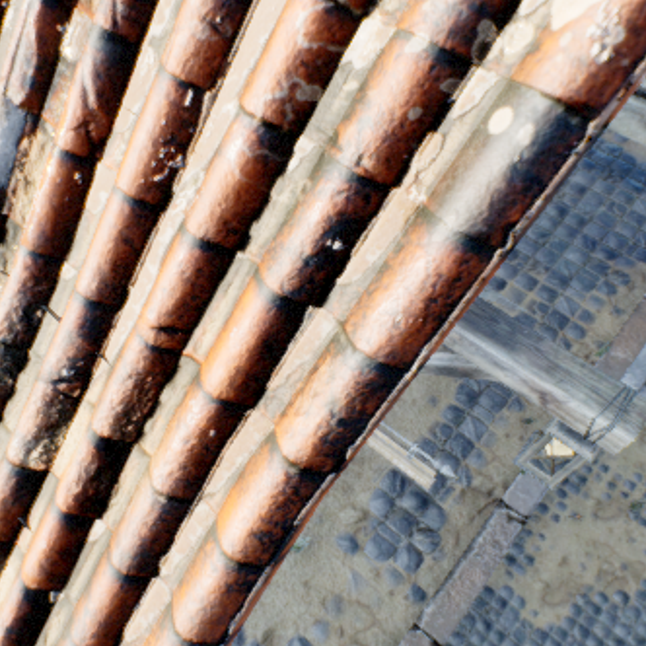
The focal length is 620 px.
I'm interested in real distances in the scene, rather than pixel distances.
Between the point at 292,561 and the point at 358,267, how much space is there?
507 cm

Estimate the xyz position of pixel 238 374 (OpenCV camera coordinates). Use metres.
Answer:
(-0.15, 0.09, 1.06)

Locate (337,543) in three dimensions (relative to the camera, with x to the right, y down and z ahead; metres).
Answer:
(0.10, 2.04, 5.70)

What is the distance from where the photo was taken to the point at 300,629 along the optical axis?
17.2ft

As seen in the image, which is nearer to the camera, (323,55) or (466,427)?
(323,55)

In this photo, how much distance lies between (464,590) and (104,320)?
521 centimetres

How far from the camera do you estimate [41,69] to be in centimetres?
122

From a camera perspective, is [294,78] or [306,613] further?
[306,613]

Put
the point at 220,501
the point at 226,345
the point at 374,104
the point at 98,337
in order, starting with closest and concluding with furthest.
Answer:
the point at 374,104 < the point at 226,345 < the point at 220,501 < the point at 98,337

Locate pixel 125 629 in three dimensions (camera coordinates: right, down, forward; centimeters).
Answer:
(-41, 64, 123)

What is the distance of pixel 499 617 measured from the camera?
5535mm

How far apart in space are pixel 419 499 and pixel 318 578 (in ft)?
4.07

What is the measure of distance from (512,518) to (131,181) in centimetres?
567

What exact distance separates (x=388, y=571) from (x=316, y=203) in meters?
5.26

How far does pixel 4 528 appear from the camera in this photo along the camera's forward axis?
1333mm

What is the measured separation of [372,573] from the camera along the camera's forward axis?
5.60 metres

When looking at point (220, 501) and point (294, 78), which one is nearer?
point (294, 78)

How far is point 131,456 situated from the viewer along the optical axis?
3.96 ft

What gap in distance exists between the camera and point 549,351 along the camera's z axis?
3.46 meters

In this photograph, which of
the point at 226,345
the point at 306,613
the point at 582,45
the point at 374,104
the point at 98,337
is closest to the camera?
the point at 582,45

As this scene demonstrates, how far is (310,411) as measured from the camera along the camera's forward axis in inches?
39.8

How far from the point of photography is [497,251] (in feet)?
3.11

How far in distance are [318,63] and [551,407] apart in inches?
111
